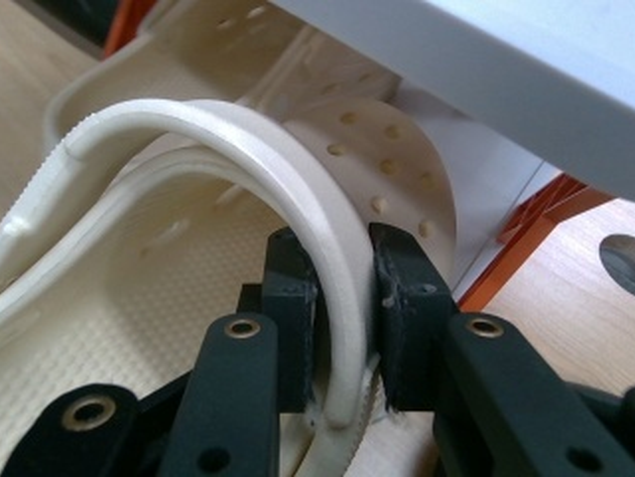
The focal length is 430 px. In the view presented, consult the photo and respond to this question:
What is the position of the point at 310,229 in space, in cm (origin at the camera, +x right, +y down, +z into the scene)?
(-0.1, -0.2, 8.3)

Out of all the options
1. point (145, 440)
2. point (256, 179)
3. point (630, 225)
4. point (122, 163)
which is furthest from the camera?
point (630, 225)

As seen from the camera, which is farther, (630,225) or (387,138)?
(630,225)

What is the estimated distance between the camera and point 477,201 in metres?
0.274

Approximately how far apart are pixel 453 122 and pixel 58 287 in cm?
27.7

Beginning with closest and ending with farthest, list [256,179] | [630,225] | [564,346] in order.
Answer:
1. [256,179]
2. [564,346]
3. [630,225]

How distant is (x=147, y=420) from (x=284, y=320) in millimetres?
27

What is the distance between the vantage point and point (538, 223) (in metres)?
0.168

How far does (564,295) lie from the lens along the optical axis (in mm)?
256

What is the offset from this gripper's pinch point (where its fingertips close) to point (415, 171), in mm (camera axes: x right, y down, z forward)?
(33, -32, 56)

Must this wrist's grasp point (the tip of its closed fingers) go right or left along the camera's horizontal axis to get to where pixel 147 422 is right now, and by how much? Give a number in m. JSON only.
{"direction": "left", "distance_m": 0.029}

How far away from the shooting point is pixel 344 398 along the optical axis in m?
0.083

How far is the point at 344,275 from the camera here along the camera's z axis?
0.273ft

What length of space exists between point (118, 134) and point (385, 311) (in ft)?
0.224

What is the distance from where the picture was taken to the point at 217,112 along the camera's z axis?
0.296 ft

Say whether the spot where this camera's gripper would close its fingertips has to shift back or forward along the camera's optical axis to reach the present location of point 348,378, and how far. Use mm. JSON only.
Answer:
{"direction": "back", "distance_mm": 30}

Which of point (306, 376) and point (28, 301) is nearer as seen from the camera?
point (306, 376)

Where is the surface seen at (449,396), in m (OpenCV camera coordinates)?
(0.022, 0.027, 0.074)

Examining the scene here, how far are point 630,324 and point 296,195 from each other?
0.256 m

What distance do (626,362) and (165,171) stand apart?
0.258 meters

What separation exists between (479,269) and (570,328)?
0.201 feet

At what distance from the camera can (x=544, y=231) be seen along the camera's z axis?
6.59 inches

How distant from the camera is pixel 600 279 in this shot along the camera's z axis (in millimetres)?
268

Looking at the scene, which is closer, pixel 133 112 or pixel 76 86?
pixel 133 112

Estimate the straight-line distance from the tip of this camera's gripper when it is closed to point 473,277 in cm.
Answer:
14.9

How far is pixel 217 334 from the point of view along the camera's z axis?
2.73 inches

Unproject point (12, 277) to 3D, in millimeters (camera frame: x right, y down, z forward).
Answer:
(-83, 11, 114)
